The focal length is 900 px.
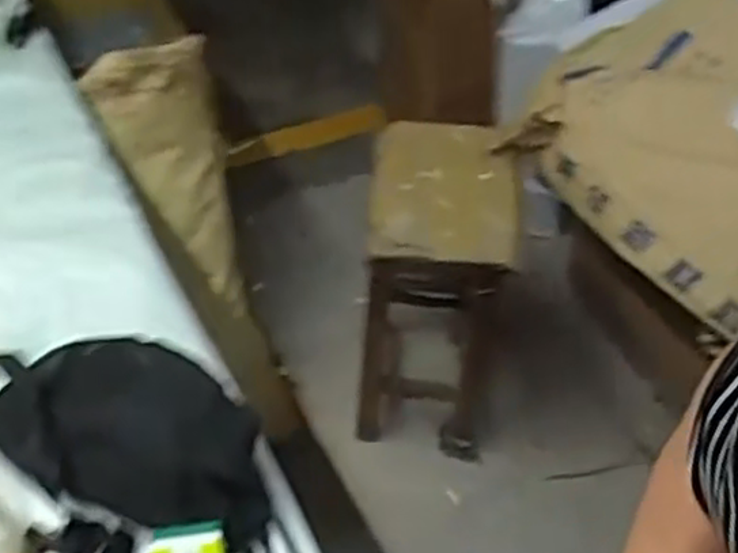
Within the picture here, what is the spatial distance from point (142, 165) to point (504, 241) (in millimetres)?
592

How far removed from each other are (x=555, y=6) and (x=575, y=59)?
1.583 feet

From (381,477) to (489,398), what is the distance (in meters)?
0.284

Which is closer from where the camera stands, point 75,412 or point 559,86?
point 75,412

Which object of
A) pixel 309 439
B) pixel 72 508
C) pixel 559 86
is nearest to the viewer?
pixel 72 508

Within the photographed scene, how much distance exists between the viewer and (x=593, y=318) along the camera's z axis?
194.2cm

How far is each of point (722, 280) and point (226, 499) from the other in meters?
0.898

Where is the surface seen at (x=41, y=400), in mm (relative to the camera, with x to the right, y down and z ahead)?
(-267, 101, 711)

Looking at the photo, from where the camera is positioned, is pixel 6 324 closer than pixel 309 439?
Yes

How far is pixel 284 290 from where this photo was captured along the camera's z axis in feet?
6.720

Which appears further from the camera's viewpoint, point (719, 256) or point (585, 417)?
point (585, 417)

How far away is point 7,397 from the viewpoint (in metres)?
0.713

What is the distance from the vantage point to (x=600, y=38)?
5.682 ft

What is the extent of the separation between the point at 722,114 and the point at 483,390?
2.244ft

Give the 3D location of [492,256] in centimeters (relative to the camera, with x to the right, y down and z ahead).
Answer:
(18.6, -2.8, 139.3)

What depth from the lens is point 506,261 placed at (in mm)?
1381

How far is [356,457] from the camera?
67.81 inches

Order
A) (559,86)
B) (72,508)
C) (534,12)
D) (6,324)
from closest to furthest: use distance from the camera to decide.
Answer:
1. (72,508)
2. (6,324)
3. (559,86)
4. (534,12)

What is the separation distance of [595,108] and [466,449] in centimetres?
69.1

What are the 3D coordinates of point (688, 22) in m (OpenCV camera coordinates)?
(0.580, -0.459, 1.731)

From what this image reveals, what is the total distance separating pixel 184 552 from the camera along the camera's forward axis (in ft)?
2.025

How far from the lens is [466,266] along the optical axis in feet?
4.540

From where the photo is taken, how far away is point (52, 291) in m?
0.921
